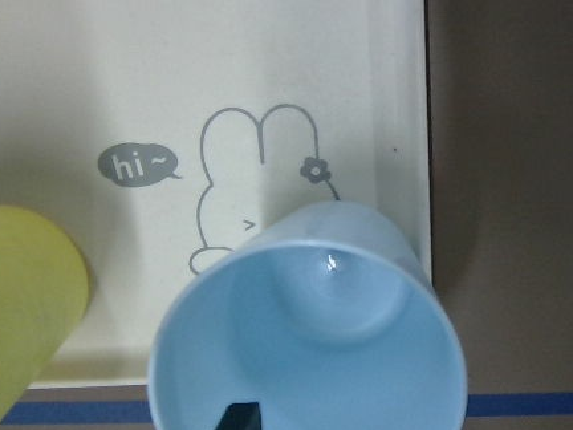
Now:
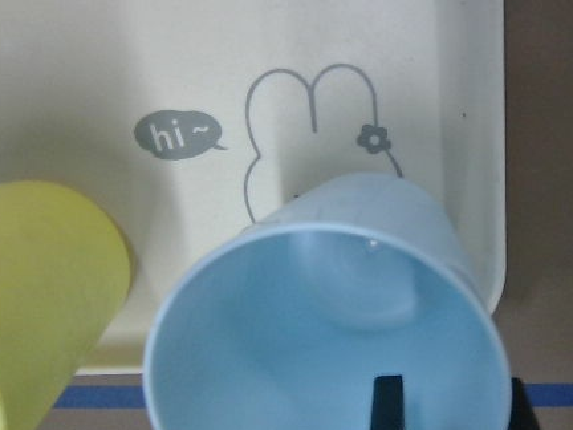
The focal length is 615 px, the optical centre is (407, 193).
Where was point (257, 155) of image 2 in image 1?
[210, 184]
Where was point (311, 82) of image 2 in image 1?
[259, 120]
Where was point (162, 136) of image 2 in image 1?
[123, 165]
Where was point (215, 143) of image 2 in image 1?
[171, 173]
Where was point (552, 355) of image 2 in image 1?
[478, 367]
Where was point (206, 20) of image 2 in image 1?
[166, 64]
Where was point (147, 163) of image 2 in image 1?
[108, 190]
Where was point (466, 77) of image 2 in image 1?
[396, 117]
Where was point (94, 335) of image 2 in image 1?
[51, 349]
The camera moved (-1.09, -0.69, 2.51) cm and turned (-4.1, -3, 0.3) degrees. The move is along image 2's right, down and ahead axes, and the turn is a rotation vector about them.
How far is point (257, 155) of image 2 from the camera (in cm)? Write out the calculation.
Same point in image 1: (210, 184)
Lens distortion: small
Corrected for the turn = (210, 184) rotated by (4.1, 3, -0.3) degrees = (244, 141)
Parallax in y = 141 - 155 = -14 px
Pixels from centre = 141 - 193 = -52 px
Depth = (focal length × move down - pixels from centre × move ahead) / parallax = (615 × (-0.69) - (-52) × 2.51) / (-14) = (-424.35 - (-130.52)) / (-14) = -293.83 / (-14) = 21.0 cm
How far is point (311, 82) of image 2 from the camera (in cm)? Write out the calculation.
Same point in image 1: (259, 120)
Lens distortion: small
Corrected for the turn = (259, 120) rotated by (4.1, 3, -0.3) degrees = (291, 77)
Parallax in x = 291 - 311 = -20 px
Pixels from centre = 291 - 407 = -116 px
Depth = (focal length × move right - pixels from centre × move ahead) / parallax = (615 × (-1.09) - (-116) × 2.51) / (-20) = (-670.35 - (-291.16)) / (-20) = -379.19 / (-20) = 19.0 cm
